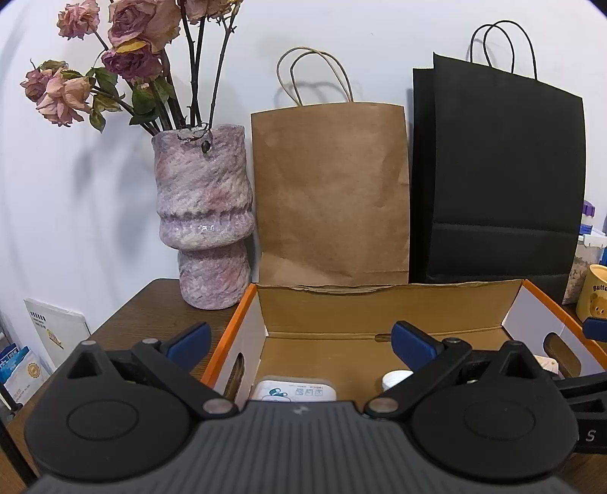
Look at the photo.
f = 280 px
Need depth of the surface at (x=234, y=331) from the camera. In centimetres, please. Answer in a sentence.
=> Its depth is about 22.3 cm.
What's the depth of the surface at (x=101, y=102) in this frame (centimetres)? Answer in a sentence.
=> It's about 25.0 cm away.
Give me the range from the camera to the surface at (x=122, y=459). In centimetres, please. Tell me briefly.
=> Roughly 3.5 cm.
